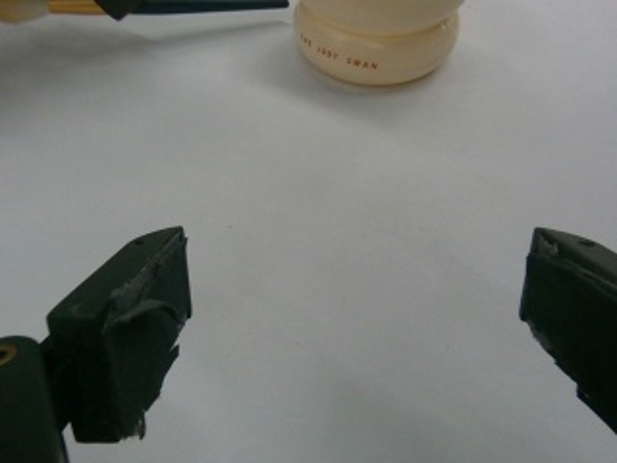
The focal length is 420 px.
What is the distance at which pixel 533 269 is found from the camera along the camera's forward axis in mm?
89

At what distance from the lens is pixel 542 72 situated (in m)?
0.26

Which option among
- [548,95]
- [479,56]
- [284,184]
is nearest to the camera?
[284,184]

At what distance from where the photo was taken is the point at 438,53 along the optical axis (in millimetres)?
240

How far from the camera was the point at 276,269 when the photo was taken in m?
0.18

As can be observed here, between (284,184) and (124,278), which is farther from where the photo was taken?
(284,184)

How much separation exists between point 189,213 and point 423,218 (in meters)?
0.11

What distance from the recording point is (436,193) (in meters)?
0.21

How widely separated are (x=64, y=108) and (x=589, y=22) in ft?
1.16

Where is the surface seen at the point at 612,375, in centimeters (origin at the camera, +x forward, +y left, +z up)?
(7.0, -5.2, -2.5)

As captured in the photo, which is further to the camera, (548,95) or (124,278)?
(548,95)

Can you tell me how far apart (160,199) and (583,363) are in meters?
0.18

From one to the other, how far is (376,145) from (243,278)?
10.3 centimetres

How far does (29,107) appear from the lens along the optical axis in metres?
0.25

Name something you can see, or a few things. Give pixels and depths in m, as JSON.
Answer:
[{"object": "cup", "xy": [376, 45], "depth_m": 0.229}]

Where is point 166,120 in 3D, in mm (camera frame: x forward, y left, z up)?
(242, 81, 64)

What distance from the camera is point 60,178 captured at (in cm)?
21.8

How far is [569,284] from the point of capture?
7.9 centimetres
